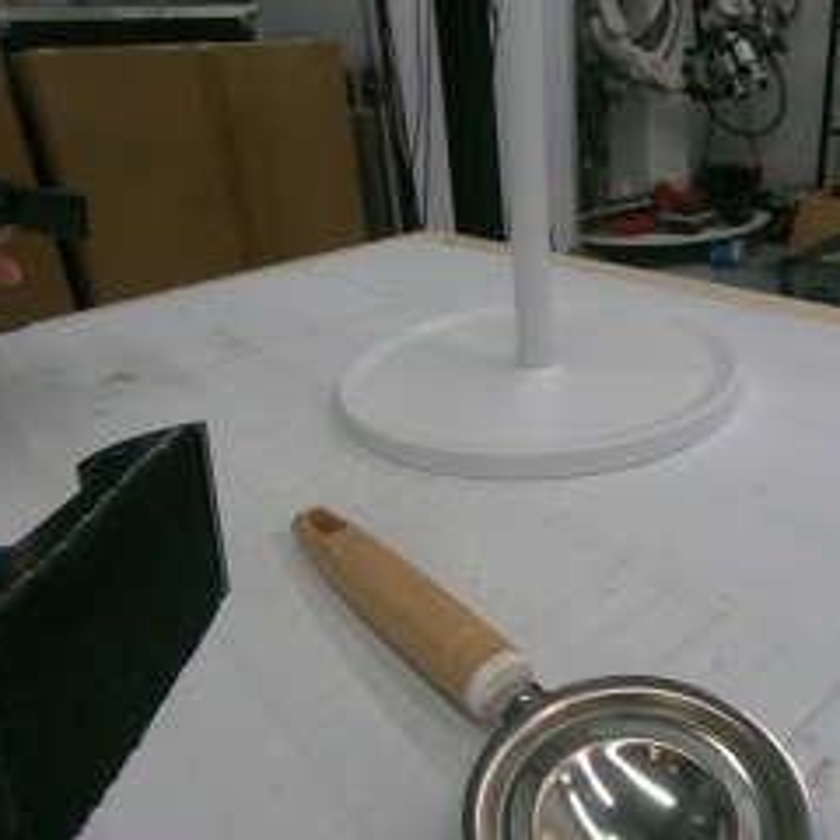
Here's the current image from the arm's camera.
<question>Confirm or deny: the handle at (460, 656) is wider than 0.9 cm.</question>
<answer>yes</answer>
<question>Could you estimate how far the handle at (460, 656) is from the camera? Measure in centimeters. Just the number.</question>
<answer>19.8</answer>
